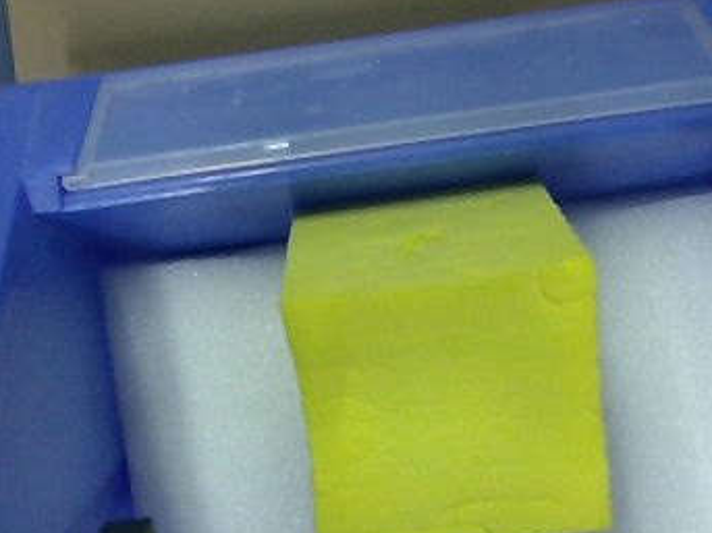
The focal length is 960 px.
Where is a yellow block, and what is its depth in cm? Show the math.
Position in the image: (439, 316)
Endpoints: (301, 392), (596, 353)
Apparent size = sqrt((596 - 301)^2 + (392 - 353)^2) = 298 px
Actual size: about 5.9 cm
Distance from the camera = focal length * actual size / apparent size = 960 * 5.9 / 298 = 19.0 cm
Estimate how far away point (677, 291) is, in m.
0.249
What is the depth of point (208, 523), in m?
0.255
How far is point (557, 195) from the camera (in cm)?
24.5
